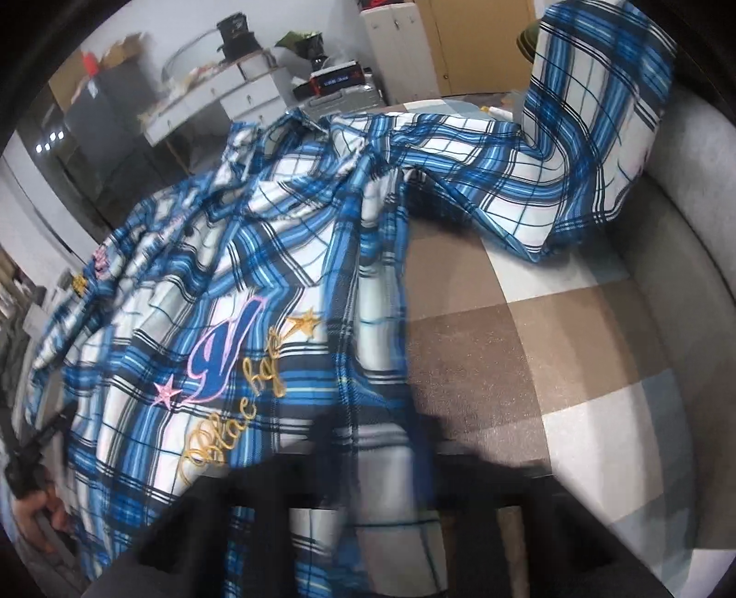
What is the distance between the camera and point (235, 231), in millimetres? Approx. 209 millimeters.
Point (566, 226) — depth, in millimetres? Approx. 114 millimeters.
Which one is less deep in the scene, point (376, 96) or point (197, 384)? Point (197, 384).
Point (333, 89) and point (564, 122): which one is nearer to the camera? Point (564, 122).
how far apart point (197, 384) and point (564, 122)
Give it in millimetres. Approx. 278 millimeters.
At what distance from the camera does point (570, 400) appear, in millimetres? Approx. 99 millimeters.
